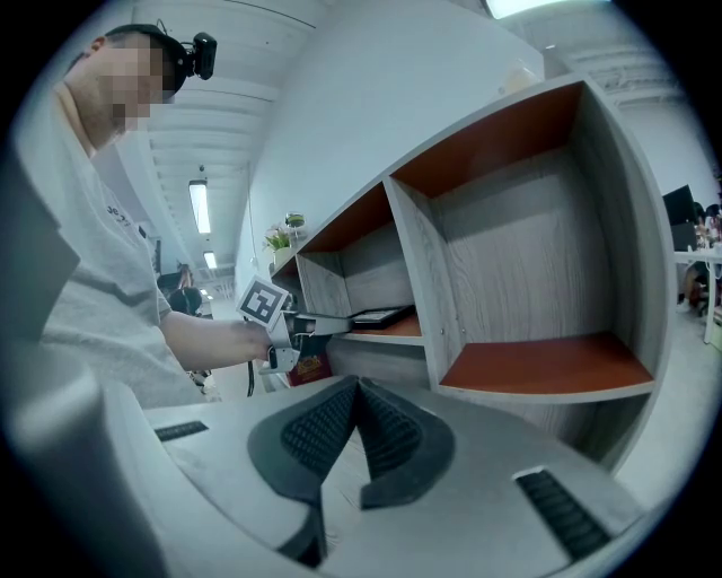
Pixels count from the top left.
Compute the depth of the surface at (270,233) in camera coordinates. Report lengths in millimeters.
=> 594 millimetres
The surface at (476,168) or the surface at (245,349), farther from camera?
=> The surface at (245,349)
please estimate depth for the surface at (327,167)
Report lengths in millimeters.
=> 479 millimetres
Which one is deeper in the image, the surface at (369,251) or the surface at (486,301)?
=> The surface at (369,251)
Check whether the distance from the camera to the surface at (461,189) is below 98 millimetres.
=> No
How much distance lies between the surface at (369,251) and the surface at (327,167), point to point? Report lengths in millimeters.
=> 336 millimetres
